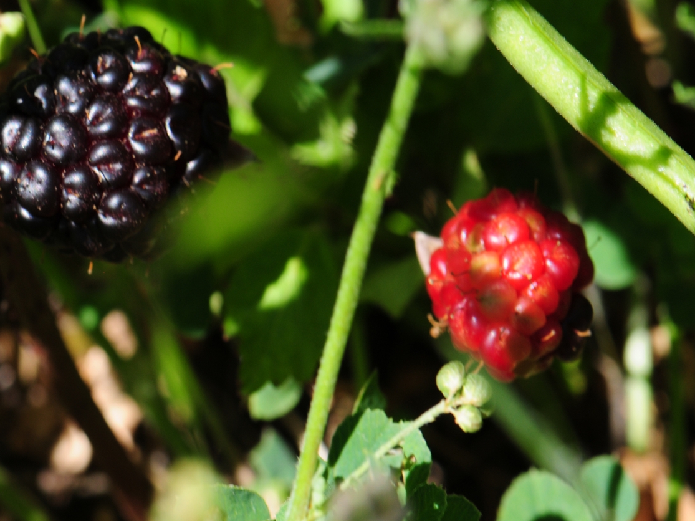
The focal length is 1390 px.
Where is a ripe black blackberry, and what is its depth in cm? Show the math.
Pixel: (104, 141)
Edges: (6, 210), (210, 67)
Span in pixels = √((210 − 6)² + (210 − 67)²) = 249 px
Physical span ≈ 2.4 cm
Distance = focal length × physical span / span in pixels = 1390 × 2.4 / 249 = 13.4 cm
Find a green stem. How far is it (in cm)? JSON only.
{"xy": [371, 210], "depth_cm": 12.5}
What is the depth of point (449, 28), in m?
0.095
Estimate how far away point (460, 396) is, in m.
0.119
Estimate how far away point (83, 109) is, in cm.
13.3
